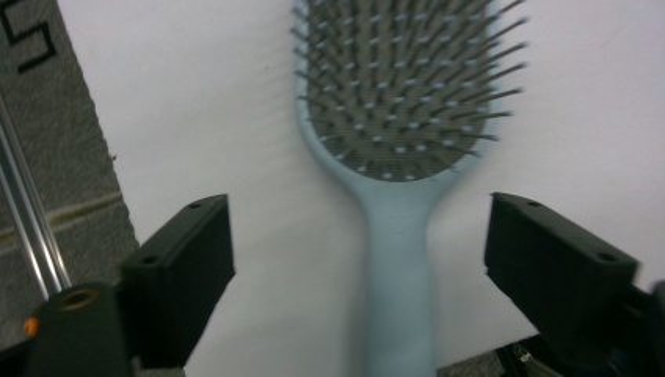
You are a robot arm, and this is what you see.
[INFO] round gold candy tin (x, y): Round gold candy tin not visible.
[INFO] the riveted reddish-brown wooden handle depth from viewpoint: No riveted reddish-brown wooden handle visible.
